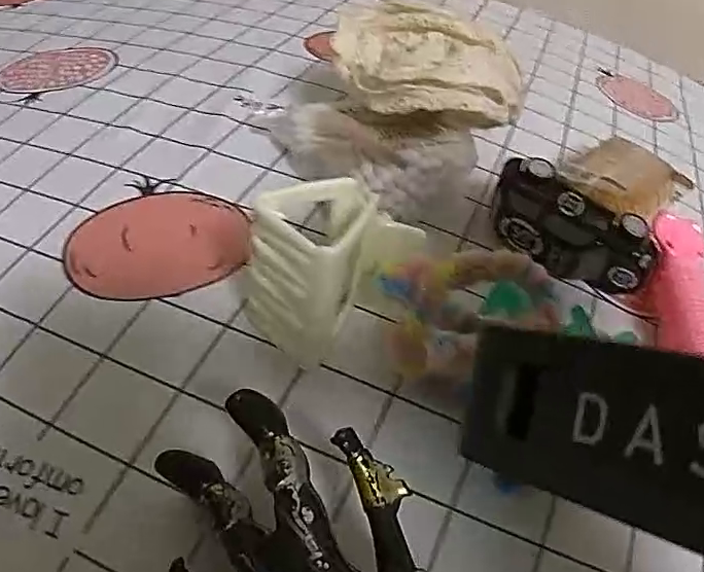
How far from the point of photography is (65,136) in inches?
10.77

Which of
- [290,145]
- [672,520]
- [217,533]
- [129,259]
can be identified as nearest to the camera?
[672,520]

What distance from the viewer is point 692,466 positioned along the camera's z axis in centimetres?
5.9

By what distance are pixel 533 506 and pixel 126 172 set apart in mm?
206

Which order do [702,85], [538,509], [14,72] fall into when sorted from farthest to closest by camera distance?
[702,85] → [14,72] → [538,509]

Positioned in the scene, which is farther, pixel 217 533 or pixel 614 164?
pixel 614 164

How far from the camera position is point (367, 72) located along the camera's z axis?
0.25 metres

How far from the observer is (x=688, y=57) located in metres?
0.53

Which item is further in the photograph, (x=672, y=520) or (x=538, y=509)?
(x=538, y=509)

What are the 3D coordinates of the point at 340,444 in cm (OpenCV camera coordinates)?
(-0.3, 4.2, 16.4)

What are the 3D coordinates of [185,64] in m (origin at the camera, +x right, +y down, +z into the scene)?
(-0.091, -0.129, 0.336)

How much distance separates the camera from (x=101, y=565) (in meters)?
0.14

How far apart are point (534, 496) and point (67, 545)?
13.3cm

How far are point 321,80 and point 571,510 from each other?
0.26 meters

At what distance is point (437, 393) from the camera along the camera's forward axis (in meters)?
0.20

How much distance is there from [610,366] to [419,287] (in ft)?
0.39

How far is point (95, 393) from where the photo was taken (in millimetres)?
177

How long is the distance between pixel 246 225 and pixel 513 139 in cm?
16.0

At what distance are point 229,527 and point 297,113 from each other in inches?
7.16

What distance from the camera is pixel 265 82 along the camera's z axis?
0.33m

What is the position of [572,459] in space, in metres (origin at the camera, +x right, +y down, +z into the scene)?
(0.028, 0.021, 0.074)

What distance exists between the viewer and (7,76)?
1.042ft
